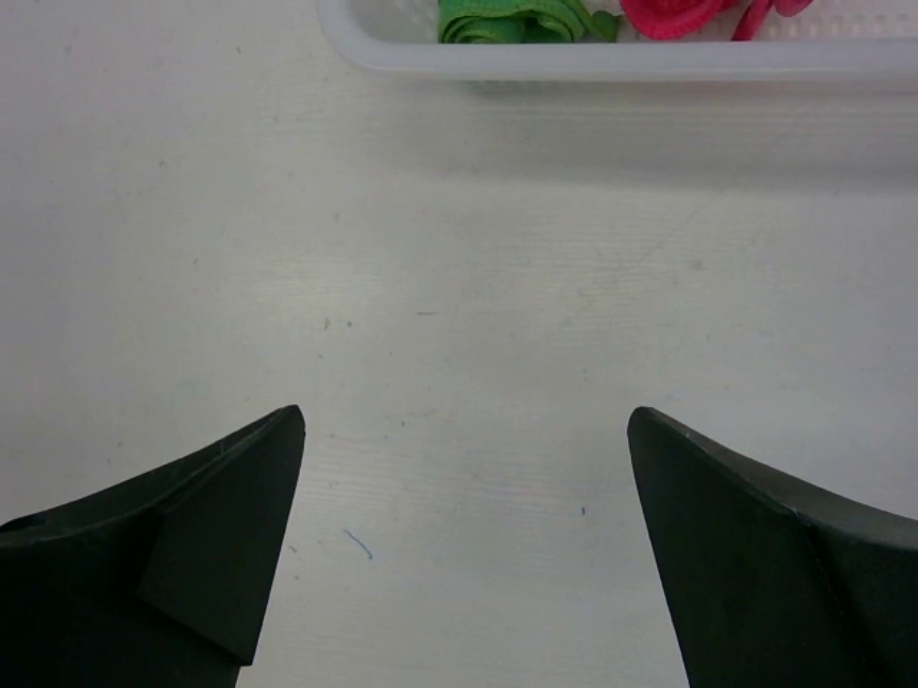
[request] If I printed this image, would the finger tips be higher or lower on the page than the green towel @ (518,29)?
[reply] lower
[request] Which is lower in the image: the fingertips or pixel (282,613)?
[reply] pixel (282,613)
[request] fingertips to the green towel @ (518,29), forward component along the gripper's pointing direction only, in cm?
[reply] 20.9 cm
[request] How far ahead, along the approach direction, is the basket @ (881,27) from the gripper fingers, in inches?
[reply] 8.6 in
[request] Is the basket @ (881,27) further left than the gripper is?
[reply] no
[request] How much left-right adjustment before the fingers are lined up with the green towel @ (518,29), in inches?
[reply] right 0.9 in
